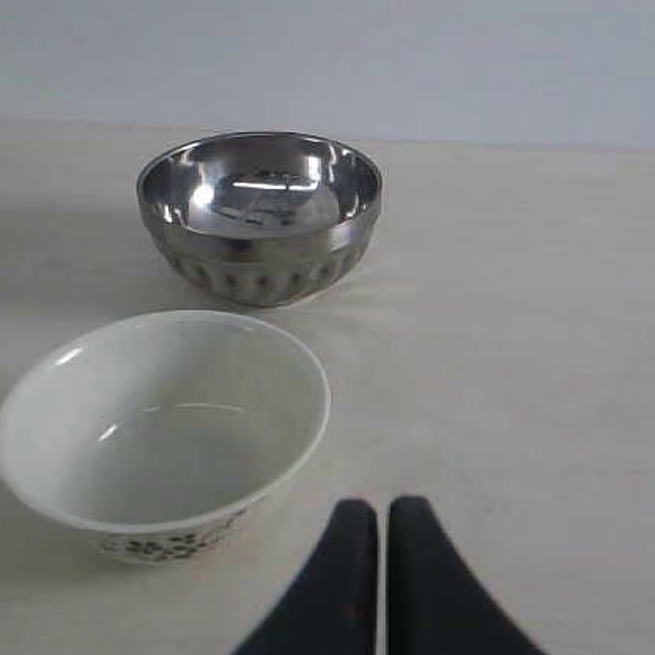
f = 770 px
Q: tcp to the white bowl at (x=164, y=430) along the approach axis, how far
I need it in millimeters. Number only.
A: 229
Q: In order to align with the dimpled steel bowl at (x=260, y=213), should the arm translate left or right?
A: left
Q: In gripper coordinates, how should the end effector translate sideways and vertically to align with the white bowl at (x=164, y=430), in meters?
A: left 0.102, down 0.093
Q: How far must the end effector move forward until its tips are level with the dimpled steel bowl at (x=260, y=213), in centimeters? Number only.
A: 37.6
